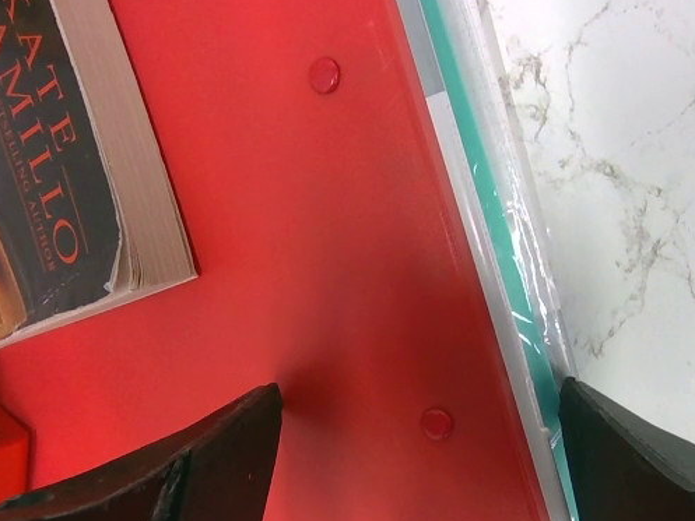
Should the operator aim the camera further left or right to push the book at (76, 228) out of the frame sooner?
Right

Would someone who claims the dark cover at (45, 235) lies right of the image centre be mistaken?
Yes

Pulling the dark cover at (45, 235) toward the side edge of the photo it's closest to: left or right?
Left

